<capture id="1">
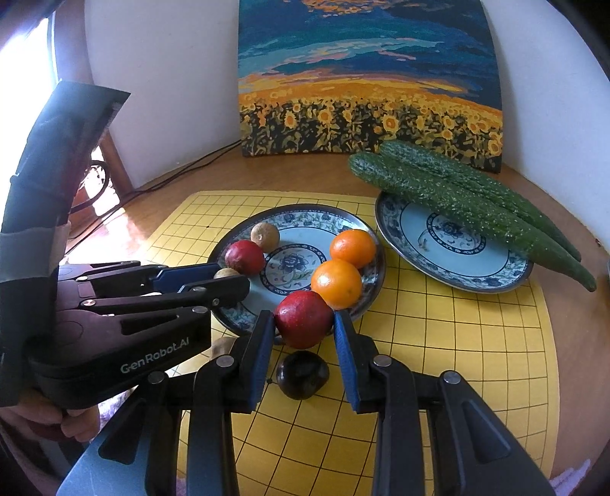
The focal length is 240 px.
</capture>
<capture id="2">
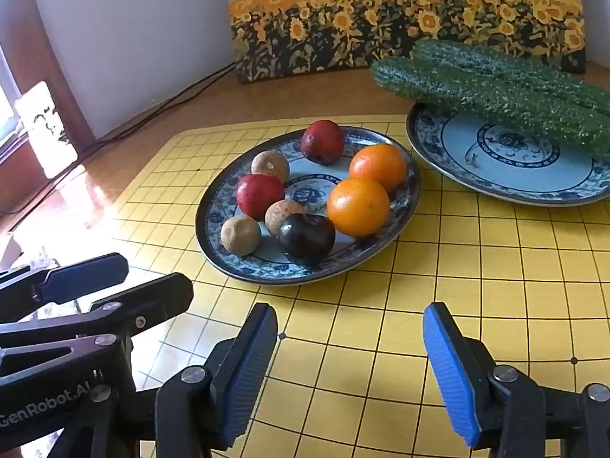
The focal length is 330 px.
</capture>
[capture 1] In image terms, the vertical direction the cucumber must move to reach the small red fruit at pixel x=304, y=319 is down.
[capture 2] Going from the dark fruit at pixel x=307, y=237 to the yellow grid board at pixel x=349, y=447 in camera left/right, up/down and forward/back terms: 2.1 centimetres to the right, 8.4 centimetres down and 4.8 centimetres back.
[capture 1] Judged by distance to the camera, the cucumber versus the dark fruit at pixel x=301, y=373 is farther.
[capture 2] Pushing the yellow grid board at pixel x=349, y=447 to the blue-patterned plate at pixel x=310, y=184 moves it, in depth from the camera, farther
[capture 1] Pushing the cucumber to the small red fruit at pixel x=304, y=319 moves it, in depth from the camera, closer
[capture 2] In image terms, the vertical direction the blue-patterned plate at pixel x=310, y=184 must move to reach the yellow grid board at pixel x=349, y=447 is down.
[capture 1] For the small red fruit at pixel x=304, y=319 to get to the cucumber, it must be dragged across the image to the right.
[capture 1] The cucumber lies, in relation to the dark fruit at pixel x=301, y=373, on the right side of it in the image.
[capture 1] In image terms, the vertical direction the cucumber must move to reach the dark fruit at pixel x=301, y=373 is down.
